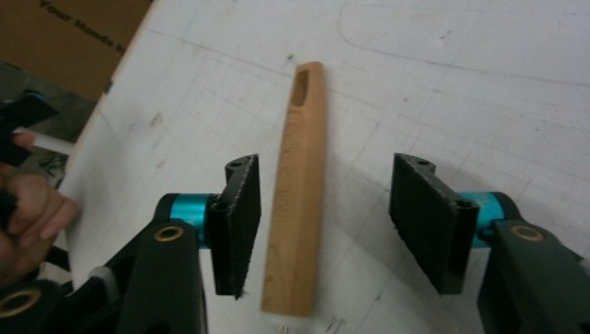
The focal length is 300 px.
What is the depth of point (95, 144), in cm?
36.3
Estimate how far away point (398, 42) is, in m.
0.139
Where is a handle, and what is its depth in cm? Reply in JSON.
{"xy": [291, 255], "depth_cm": 11.9}
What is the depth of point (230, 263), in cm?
7.5
